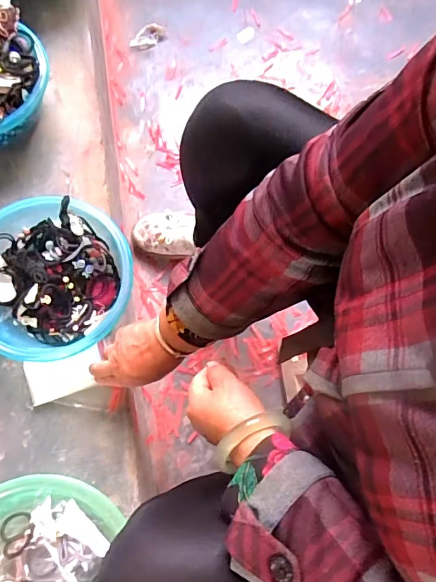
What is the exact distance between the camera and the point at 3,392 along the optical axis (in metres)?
0.583

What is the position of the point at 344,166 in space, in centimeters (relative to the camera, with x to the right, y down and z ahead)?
(8.5, -8.2, 29.5)

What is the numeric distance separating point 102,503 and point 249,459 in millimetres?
257

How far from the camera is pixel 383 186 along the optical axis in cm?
27.8

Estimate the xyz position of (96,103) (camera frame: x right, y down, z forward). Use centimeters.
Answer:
(-20.6, -31.2, 73.5)

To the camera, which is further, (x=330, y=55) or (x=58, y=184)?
(x=330, y=55)

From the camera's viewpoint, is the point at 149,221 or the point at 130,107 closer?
the point at 149,221

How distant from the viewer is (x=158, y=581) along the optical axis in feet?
1.019

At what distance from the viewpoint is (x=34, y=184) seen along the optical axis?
0.691 meters

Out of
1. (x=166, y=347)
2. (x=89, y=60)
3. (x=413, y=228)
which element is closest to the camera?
(x=413, y=228)

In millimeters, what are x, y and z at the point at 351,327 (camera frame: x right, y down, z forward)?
(82, 24, 263)

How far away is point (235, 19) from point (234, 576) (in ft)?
3.765

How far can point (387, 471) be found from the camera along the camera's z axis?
232 millimetres

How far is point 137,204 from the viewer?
0.875 m

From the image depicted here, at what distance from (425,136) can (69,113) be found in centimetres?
64.0

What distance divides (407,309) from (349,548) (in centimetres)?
17.3

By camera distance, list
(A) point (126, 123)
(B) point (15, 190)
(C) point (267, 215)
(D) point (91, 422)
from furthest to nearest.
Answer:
1. (A) point (126, 123)
2. (B) point (15, 190)
3. (D) point (91, 422)
4. (C) point (267, 215)

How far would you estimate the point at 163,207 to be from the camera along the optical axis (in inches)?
34.93

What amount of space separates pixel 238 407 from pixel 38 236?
418 mm

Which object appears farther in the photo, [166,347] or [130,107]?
[130,107]

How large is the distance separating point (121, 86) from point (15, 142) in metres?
0.374

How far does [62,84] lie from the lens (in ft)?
2.446

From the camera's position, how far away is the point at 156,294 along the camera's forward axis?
32.84 inches
